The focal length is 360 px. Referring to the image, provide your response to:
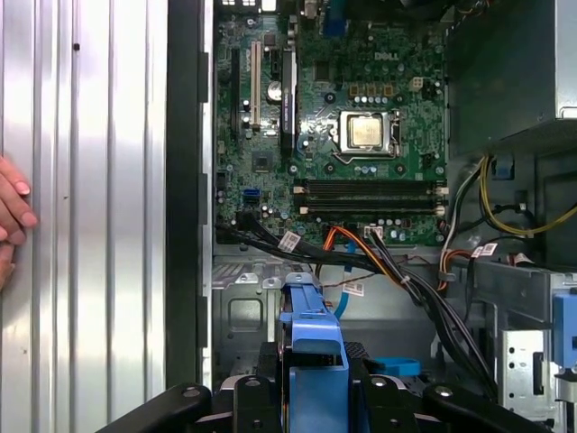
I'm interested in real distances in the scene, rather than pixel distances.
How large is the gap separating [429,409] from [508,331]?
171 mm

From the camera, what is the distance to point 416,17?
0.33 meters

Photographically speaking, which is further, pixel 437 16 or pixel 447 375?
pixel 447 375

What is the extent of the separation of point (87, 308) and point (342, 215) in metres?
0.29

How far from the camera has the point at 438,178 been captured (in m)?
0.38

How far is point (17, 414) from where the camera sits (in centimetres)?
38.0

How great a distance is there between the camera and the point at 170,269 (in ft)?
0.71

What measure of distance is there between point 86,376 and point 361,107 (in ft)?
1.36

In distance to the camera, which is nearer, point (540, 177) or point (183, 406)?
point (183, 406)

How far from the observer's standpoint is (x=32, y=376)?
382 millimetres

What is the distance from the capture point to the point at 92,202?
38.7 cm

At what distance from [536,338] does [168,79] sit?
29.3cm

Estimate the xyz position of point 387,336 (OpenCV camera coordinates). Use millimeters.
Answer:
(113, 128, 400)

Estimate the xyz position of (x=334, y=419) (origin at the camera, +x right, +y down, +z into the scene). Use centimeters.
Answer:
(1.6, 6.4, 11.5)

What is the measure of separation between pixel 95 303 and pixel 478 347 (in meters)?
0.38

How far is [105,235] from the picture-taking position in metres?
0.39

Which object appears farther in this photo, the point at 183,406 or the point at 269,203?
the point at 269,203

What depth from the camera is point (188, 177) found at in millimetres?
217

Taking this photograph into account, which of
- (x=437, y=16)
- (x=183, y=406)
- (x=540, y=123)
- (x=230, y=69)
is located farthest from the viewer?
(x=230, y=69)

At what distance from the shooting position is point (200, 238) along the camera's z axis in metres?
0.22

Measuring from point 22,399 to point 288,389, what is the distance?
0.41 metres

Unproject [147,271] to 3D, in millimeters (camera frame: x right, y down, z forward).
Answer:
(-152, 55, 388)

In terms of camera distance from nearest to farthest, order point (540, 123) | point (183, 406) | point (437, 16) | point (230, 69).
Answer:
1. point (183, 406)
2. point (540, 123)
3. point (437, 16)
4. point (230, 69)
